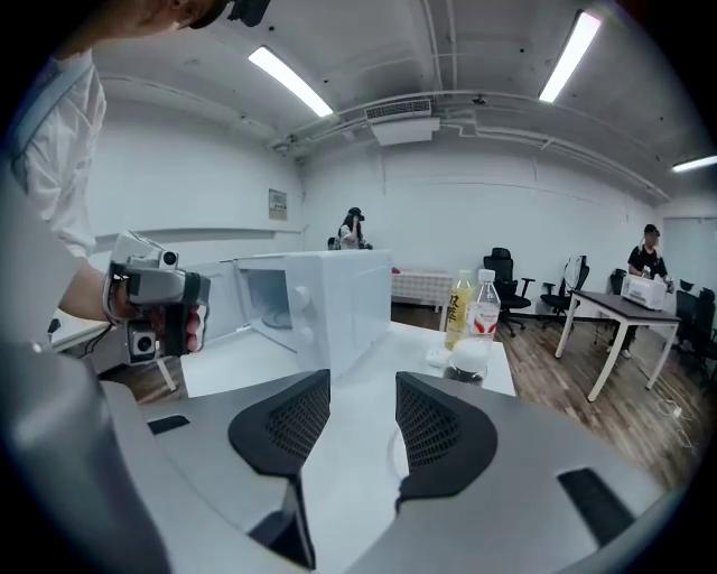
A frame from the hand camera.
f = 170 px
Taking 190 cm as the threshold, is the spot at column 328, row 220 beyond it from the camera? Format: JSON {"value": true}
